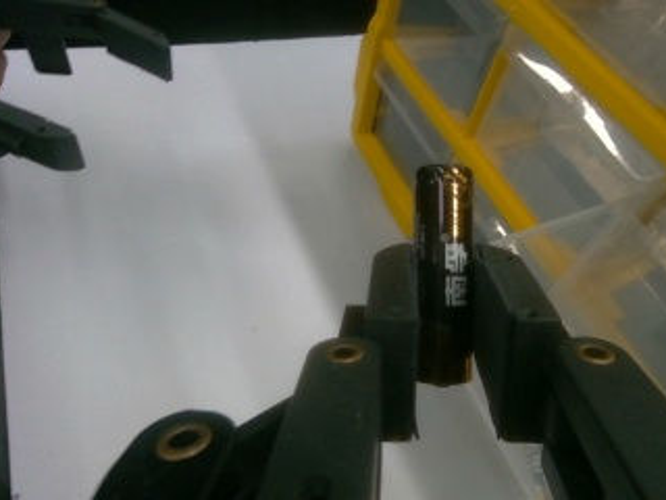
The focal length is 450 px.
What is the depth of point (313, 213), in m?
0.390
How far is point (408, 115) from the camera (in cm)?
34.5
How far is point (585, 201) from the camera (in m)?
0.240
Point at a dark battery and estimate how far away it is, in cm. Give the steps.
Position in the image: (444, 273)
Edge pixels: (442, 165), (446, 384)
Size in pixels = √((446 - 442)² + (384 - 165)²) = 219 px
Real size ≈ 4.9 cm
Depth = focal length · real size / size in pixels = 450 · 4.9 / 219 = 10.1 cm
